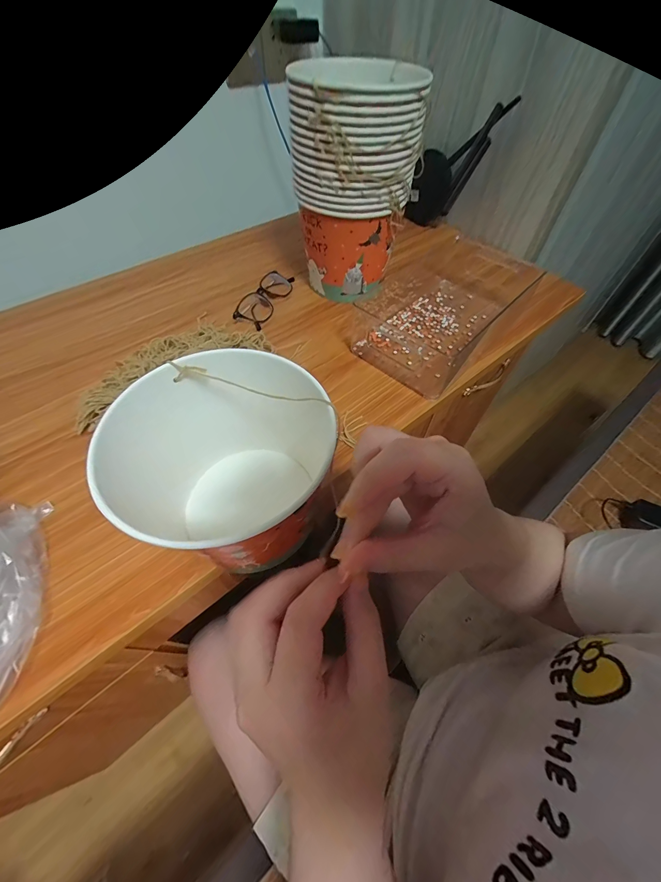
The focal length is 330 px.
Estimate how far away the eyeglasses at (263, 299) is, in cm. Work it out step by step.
Endpoints: (277, 271), (236, 321)
Real size ≈ 10.5 cm
Size in pixels = √((277 − 236)² + (321 − 271)²) = 65 px
Distance from the camera = focal length × real size ÷ size in pixels = 330 × 10.5 ÷ 65 = 53.3 cm
